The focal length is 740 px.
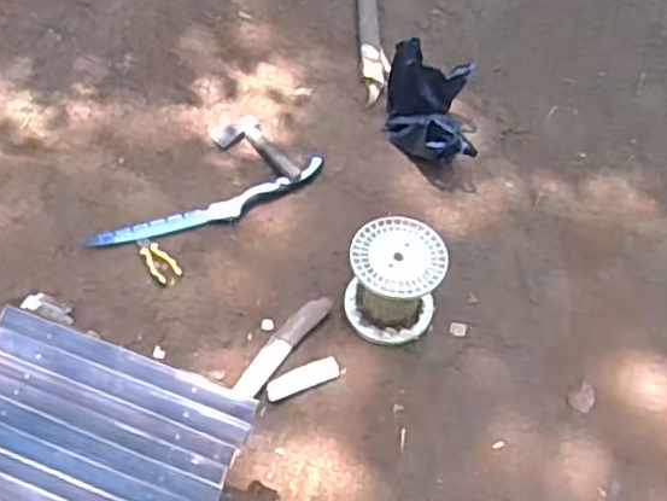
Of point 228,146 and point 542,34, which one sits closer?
point 228,146

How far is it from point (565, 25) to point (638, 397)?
4.223ft

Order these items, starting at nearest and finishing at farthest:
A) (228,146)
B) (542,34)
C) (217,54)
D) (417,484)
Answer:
(417,484) < (228,146) < (217,54) < (542,34)

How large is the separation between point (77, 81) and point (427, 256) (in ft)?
3.336

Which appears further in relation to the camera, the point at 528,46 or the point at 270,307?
the point at 528,46

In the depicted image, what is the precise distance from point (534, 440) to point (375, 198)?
685 mm

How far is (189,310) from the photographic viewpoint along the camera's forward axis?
1.568 m

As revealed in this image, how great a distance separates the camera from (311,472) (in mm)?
1401

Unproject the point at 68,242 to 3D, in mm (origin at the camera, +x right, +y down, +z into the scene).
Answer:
(-578, -18, 1616)

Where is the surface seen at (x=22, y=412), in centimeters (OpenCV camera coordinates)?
(-43.2, 22.4, 103.1)

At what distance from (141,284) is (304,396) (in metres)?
0.426

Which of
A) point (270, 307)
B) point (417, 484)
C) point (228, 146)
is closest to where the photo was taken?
point (417, 484)

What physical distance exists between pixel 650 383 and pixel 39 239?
1.370m

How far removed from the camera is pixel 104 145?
1.780 metres

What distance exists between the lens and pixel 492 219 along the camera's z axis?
1.814 meters

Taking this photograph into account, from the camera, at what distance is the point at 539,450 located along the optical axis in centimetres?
146.1

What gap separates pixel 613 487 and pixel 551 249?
0.610 m

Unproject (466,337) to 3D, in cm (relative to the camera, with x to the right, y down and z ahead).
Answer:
(29.2, 19.1, 161.5)

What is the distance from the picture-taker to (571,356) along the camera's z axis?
161.5 cm

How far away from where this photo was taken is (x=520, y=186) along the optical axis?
1.929 metres

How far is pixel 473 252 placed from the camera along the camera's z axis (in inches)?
67.99

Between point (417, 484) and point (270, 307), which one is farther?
point (270, 307)

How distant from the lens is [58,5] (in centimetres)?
200.6
